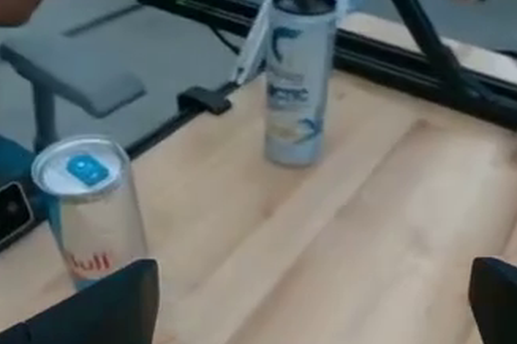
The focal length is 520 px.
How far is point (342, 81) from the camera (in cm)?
63.6
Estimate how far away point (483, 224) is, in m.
0.46
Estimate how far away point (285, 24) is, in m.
0.41
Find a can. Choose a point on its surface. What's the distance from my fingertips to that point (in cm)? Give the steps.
Where the fingertips would meet: at (322, 277), depth ≈ 10.9 cm
Can: at (81, 171), depth ≈ 27.9 cm
Ahead = object depth - fingertip depth = 27.9 - 10.9 = 17.0 cm
Right of the fingertips ≈ -11.4 cm
Down from the fingertips ≈ -2.9 cm
Distance = √(ahead² + right² + down²) = √(17.0² + (-11.4)² + (-2.9)²) = 20.7 cm
